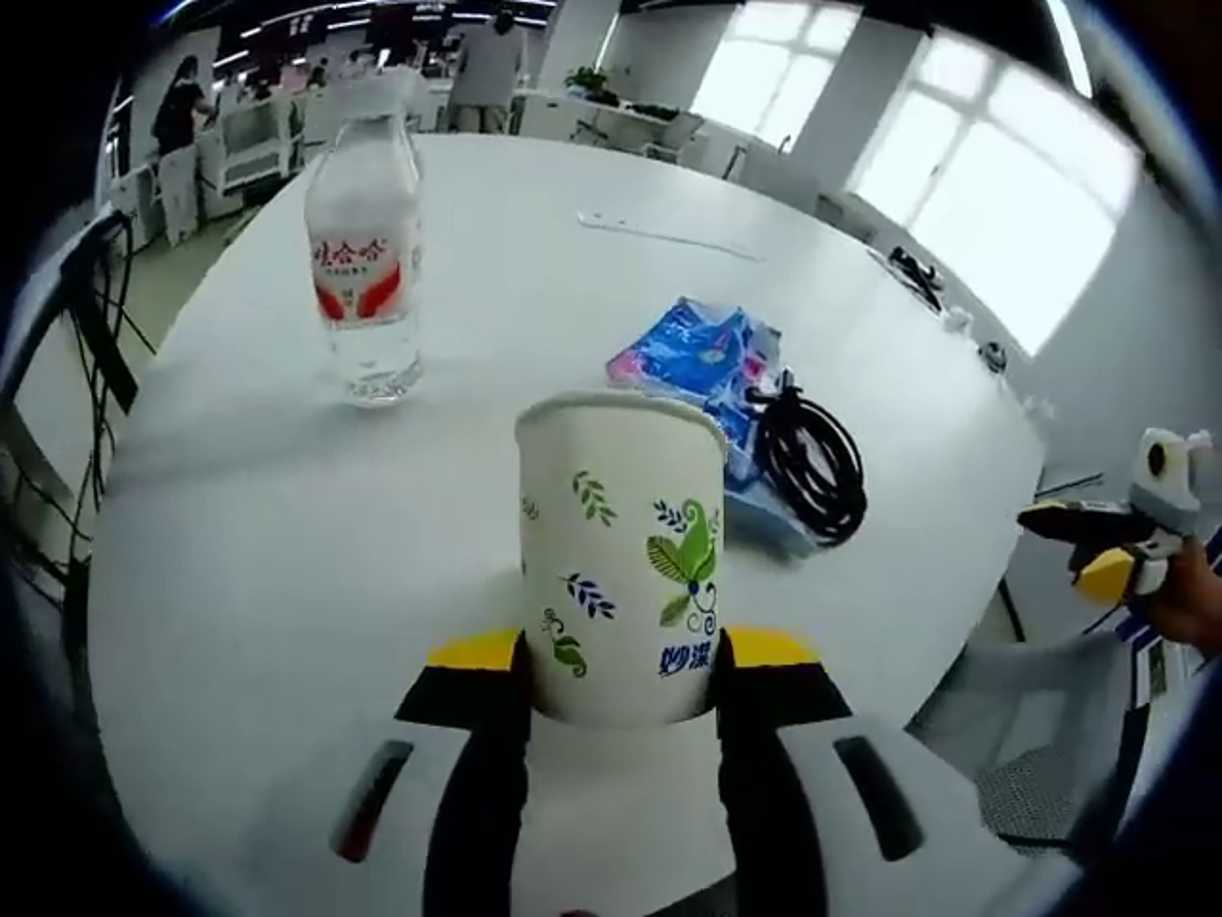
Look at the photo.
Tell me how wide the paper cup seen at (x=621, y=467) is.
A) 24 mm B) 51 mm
B)

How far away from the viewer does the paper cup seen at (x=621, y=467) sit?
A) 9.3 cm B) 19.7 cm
A)

